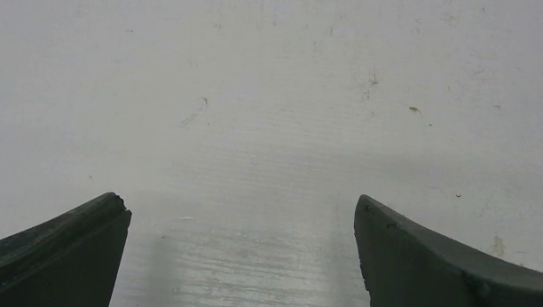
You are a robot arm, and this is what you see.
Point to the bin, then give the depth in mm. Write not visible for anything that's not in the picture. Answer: not visible
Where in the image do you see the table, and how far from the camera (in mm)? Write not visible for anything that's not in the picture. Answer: (275,74), 223 mm
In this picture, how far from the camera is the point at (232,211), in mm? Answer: 187 mm
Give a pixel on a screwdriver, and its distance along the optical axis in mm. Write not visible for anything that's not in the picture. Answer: not visible
